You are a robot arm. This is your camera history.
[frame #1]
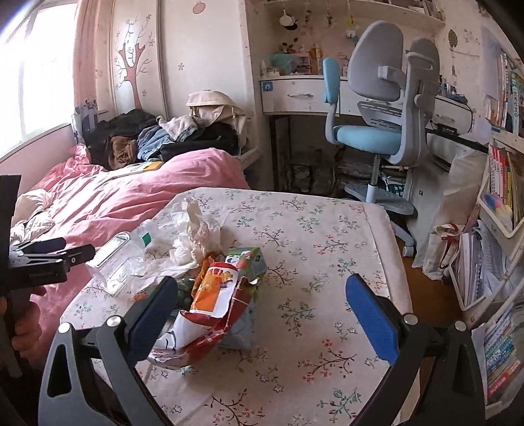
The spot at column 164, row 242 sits 36.7 cm from the camera.
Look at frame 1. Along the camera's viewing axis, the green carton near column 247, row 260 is 23.5 cm out.
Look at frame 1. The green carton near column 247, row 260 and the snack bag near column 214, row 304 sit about 7.3 cm from each other.
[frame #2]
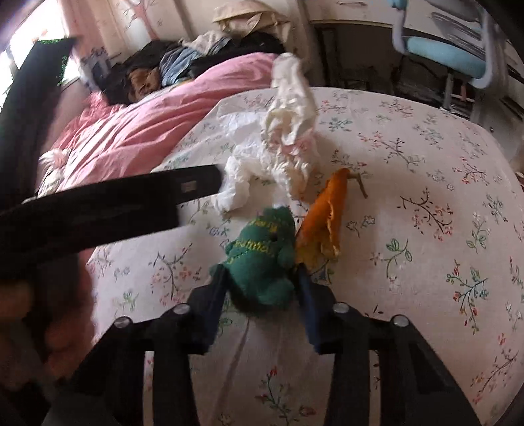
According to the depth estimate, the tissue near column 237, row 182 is 16.8 cm from the camera.
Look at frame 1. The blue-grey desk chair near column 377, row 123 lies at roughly 58.8 cm from the camera.
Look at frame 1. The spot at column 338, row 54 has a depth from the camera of 107.7 cm.
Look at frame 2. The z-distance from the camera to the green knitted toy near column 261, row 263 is 10.7 cm.
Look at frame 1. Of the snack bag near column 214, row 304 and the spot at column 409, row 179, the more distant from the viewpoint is the spot at column 409, row 179.
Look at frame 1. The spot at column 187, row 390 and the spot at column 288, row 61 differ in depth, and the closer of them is the spot at column 187, row 390.
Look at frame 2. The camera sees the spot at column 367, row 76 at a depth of 94.5 cm.
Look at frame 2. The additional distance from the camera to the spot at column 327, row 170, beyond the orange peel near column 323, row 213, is 5.4 cm.
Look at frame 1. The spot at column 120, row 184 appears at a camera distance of 56.5 cm.
